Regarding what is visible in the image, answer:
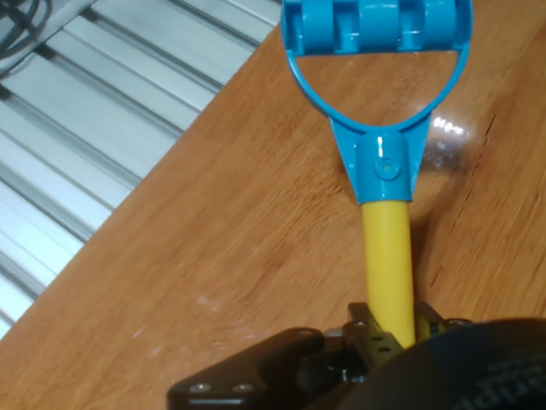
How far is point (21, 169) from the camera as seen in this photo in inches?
14.33

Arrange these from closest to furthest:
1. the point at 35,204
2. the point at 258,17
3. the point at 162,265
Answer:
the point at 162,265, the point at 35,204, the point at 258,17

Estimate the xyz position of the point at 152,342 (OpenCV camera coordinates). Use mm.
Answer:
(-70, 80, 305)

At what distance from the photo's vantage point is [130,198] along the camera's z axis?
0.344 m

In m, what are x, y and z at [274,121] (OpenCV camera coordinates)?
(0.001, -0.058, 0.355)

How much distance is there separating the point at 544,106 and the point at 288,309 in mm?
217

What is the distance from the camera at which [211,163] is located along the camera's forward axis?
13.70 inches

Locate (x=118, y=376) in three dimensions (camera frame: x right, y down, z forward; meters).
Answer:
(-0.087, 0.097, 0.300)

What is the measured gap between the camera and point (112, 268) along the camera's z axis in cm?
32.7

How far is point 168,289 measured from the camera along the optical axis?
317 millimetres

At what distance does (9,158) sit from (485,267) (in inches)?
12.66

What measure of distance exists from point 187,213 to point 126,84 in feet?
0.381

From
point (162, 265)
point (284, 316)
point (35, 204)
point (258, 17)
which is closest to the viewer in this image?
point (284, 316)

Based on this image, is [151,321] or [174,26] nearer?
[151,321]

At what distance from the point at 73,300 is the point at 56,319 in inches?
0.56

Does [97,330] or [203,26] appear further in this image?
[203,26]

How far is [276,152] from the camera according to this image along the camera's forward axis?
345mm

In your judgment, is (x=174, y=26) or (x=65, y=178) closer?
(x=65, y=178)

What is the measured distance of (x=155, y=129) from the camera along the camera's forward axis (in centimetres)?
36.5

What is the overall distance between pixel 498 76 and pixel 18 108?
341 mm

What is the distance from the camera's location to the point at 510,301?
28.9 centimetres

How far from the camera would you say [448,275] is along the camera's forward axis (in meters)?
0.299

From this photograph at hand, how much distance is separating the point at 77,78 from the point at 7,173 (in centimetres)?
8.5
